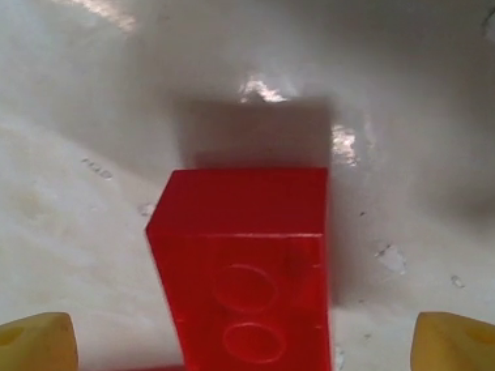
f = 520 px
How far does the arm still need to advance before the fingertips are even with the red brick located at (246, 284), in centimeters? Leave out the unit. 0.7
